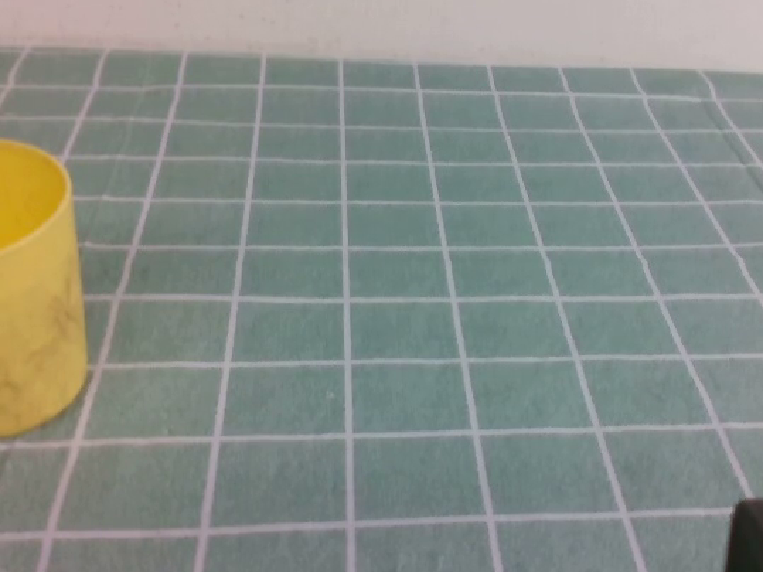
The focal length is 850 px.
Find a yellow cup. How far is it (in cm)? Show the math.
Location: (43, 313)
Endpoints: (43, 152), (43, 422)
Size in the image = 422 − 152 = 270 px
Actual size ≈ 9.6 cm
Distance = focal length × actual size / size in the image = 850 × 9.6 / 270 = 30.2 cm
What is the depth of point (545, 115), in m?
0.54
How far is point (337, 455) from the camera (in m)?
0.32
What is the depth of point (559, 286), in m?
0.41
